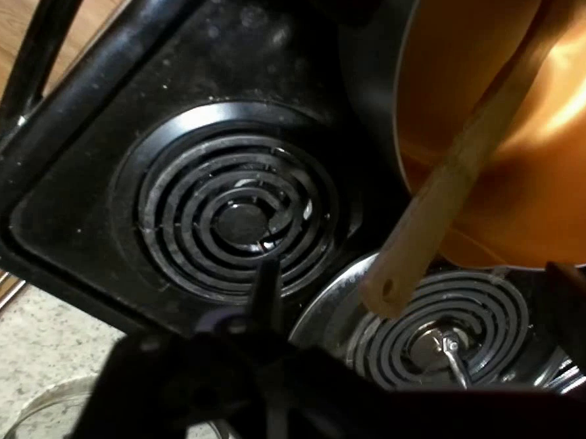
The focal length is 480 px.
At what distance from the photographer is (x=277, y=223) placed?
14.53 inches

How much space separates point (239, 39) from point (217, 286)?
18.9cm

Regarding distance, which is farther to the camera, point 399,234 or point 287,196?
point 287,196

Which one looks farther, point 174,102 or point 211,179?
point 211,179

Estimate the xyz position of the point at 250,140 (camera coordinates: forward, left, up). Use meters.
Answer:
(0.328, 0.028, 0.053)

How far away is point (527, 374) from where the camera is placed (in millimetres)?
511

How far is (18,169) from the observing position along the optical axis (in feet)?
1.049

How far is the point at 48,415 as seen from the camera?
506mm

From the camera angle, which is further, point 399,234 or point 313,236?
point 313,236

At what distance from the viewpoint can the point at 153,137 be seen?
32.6cm

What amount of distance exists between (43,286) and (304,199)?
20.2cm

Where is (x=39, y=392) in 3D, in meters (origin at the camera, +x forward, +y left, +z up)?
(0.492, 0.250, -0.172)

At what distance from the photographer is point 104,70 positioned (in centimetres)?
29.6

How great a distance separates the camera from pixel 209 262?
0.376m

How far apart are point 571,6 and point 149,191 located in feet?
0.914

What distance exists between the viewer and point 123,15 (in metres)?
0.286

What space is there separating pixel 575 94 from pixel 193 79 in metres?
0.270
